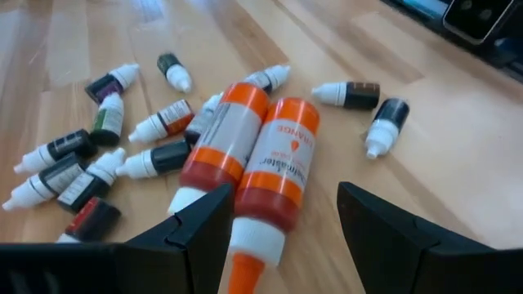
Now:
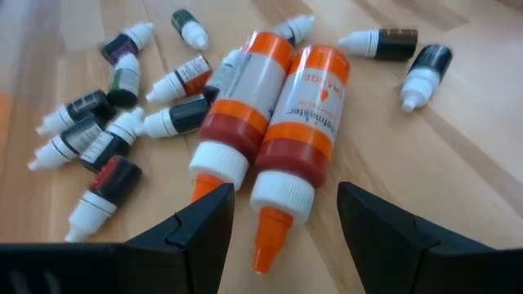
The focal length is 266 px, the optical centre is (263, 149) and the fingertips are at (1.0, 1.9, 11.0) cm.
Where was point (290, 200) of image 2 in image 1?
[261, 246]
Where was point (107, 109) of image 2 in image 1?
[89, 148]
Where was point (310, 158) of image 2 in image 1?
[281, 206]
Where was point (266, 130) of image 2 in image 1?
[242, 177]
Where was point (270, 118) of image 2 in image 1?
[245, 166]
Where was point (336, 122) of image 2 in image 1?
[305, 170]
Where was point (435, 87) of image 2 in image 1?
[394, 138]
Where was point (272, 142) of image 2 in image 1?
[246, 190]
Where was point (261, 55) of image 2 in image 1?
[239, 104]
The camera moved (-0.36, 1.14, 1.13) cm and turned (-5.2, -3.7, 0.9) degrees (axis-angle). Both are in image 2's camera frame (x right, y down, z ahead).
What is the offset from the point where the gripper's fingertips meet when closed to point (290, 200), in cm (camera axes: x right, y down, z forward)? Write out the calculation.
Match in image 1: (261, 246)
Lens distortion: small
Corrected for the turn = (261, 246) rotated by (5.2, 3.7, -0.9) degrees = (279, 219)
Shift in y = 219 - 200 = 19 px
Pixels from centre = 219 - 149 = 70 px
Depth = (focal length * move down - pixels from centre * move ahead) / shift = (266 * 1.14 - 70 * 1.13) / 19 = (303.24 - 79.1) / 19 = 224.14 / 19 = 11.8 cm
Right of the camera = (x - centre x) * depth / focal length = (290 - 263) * 11.8 / 266 = 1.2 cm
Down from the camera = (y - centre y) * depth / focal length = (200 - 149) * 11.8 / 266 = 2.3 cm
Offset = (right, down, depth) - fingertips = (1.2, 2.3, 11.8) - (1.0, 1.9, 11.0) = (0.2, 0.4, 0.8) cm
If I closed now, would that point be between the fingertips? maybe
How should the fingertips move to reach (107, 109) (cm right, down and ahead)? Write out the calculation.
Match in image 1: (89, 148)
Lens distortion: small
Corrected for the turn = (89, 148) rotated by (5.2, 3.7, -0.9) degrees = (112, 127)
Shift in y = 127 - 109 = 18 px
Pixels from centre = 127 - 149 = -22 px
Depth = (focal length * move down - pixels from centre * move ahead) / shift = (266 * 1.14 - (-22) * 1.13) / 18 = (303.24 - (-24.86)) / 18 = 328.1 / 18 = 18.2 cm
Right of the camera = (x - centre x) * depth / focal length = (107 - 263) * 18.2 / 266 = -10.7 cm
Down from the camera = (y - centre y) * depth / focal length = (109 - 149) * 18.2 / 266 = -2.7 cm
Offset = (right, down, depth) - fingertips = (-10.7, -2.7, 18.2) - (1.0, 1.9, 11.0) = (-11.7, -4.6, 7.2) cm
If I closed now, would that point be between the fingertips? no
